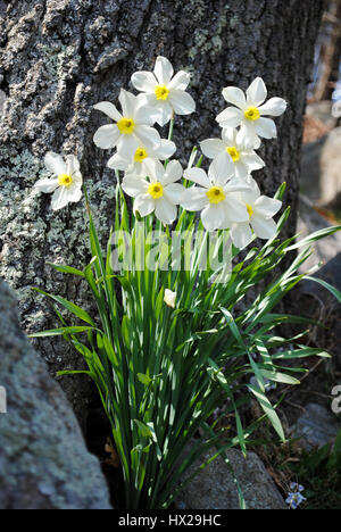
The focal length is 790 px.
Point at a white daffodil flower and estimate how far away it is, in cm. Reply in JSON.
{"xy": [215, 197], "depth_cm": 62.9}
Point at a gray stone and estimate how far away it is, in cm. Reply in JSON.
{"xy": [225, 488], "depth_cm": 77.4}
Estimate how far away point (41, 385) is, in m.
0.552
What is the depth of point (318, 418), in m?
0.946
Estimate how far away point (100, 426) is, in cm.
83.1
